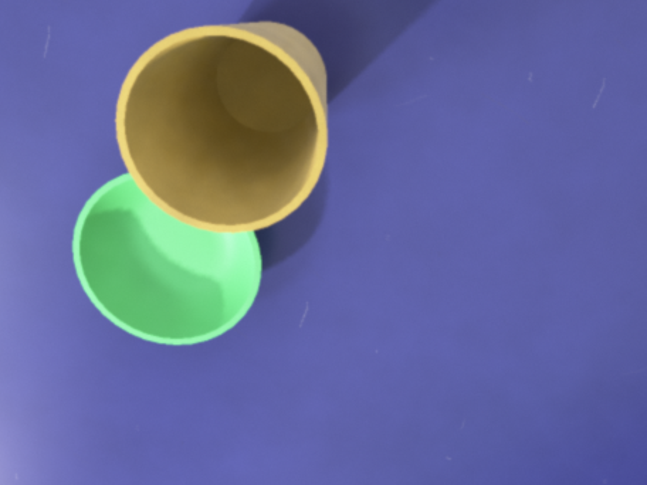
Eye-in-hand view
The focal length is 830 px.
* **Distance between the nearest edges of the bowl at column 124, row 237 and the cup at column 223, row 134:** 0.8 inches
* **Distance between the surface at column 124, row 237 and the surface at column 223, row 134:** 3.3 inches
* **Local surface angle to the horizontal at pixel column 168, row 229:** 0°
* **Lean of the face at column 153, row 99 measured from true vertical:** 7°
